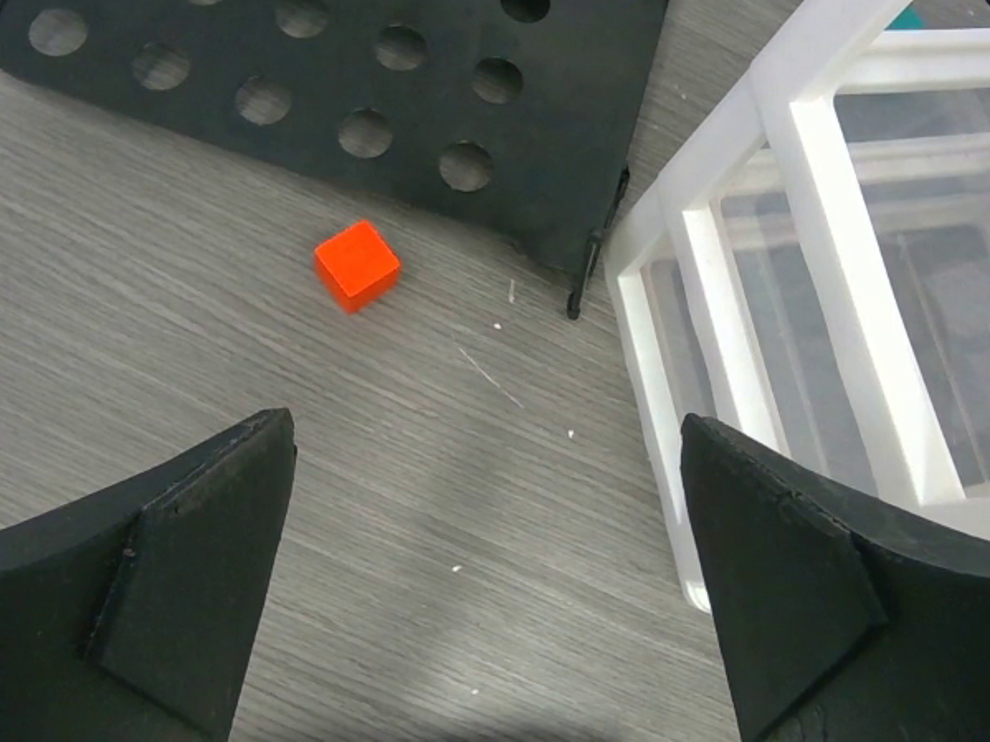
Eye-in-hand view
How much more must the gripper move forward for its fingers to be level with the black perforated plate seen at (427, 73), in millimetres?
Estimated 221 mm.
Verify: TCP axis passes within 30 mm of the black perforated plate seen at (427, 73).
no
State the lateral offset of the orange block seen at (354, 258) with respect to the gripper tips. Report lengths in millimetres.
Around 53 mm to the left.
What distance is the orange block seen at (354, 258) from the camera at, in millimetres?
Around 279 mm.
